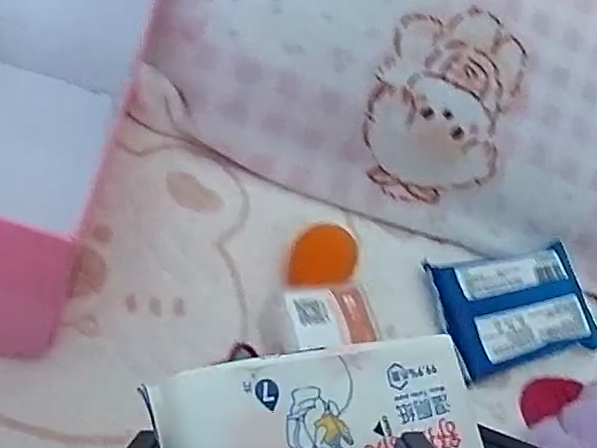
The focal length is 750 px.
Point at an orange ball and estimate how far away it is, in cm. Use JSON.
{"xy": [322, 255], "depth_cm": 43.4}
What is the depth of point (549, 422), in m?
0.43
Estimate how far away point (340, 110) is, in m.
0.47
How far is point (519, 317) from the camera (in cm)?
47.9
